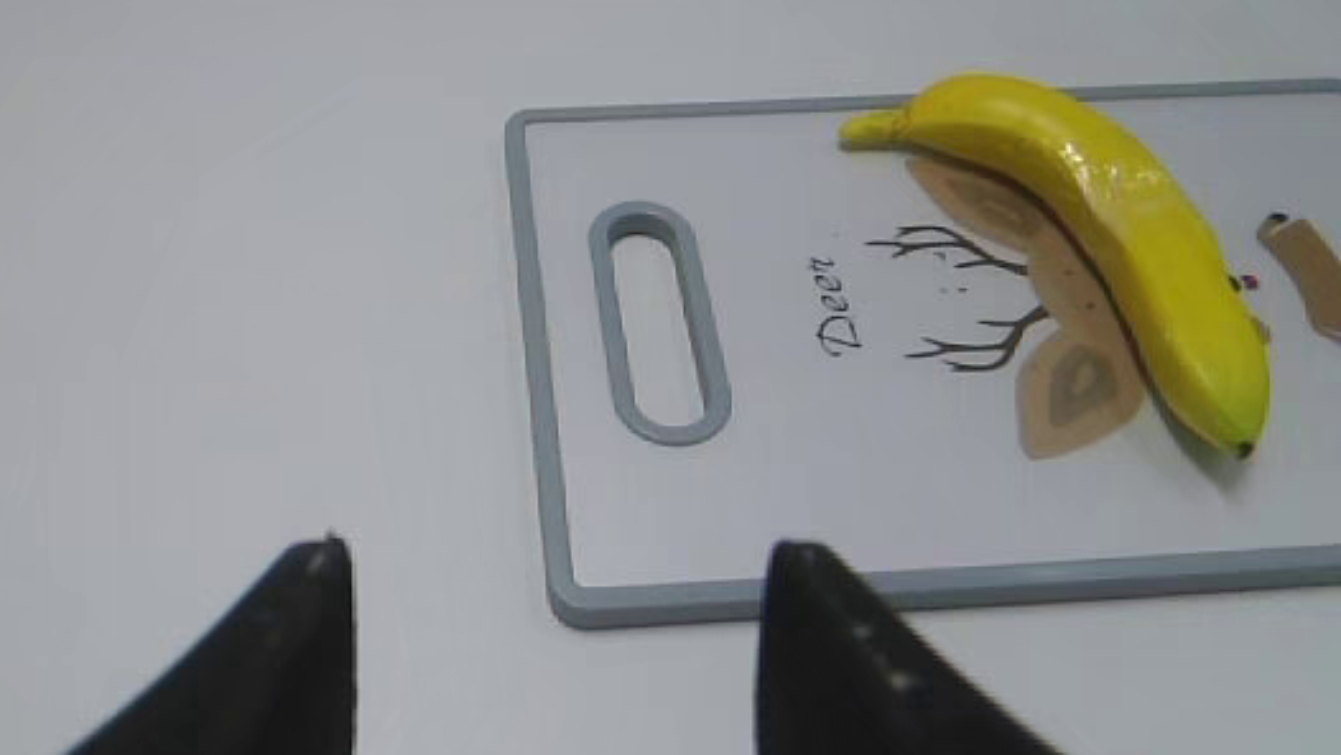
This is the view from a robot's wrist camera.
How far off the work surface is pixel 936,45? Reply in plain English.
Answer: Its height is 0.0 cm.
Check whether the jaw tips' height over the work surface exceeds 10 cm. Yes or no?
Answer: yes
